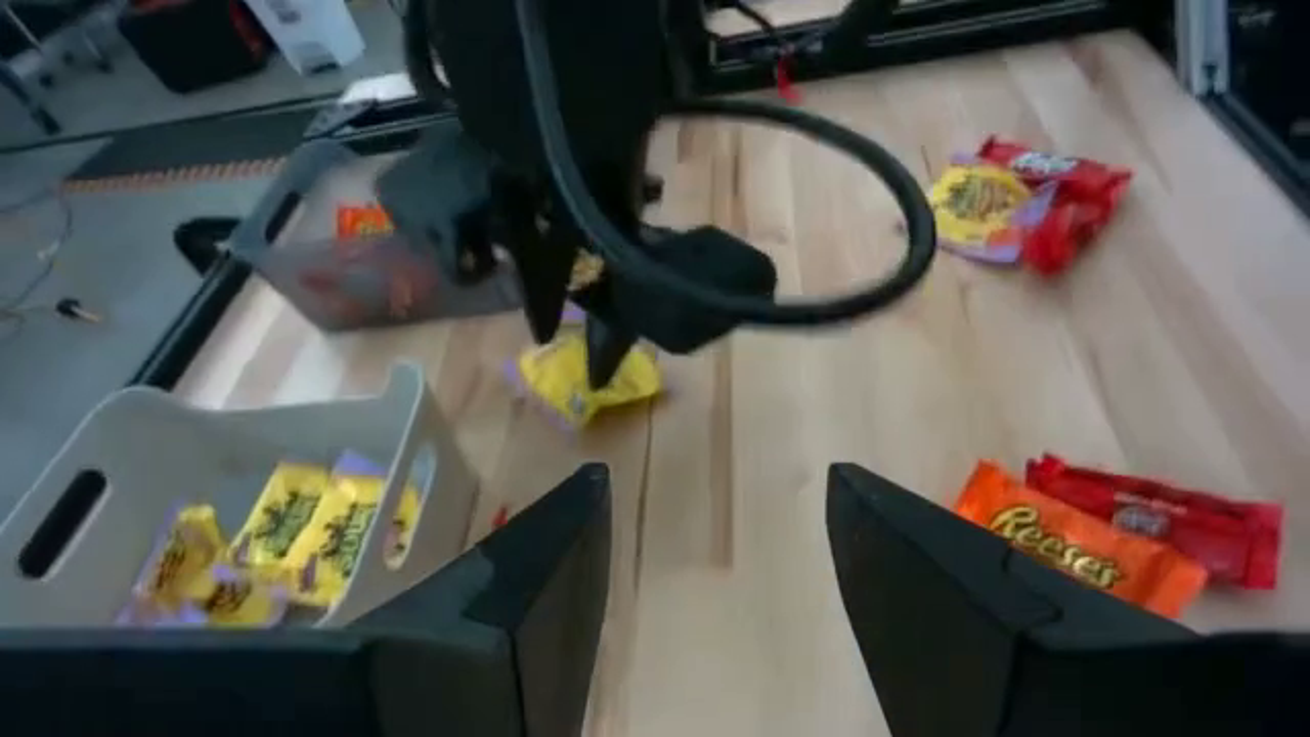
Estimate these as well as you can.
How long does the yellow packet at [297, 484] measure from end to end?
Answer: ~5.9 centimetres
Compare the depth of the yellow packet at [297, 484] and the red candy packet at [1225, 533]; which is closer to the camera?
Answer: The red candy packet
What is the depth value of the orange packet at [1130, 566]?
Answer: ~24.3 centimetres
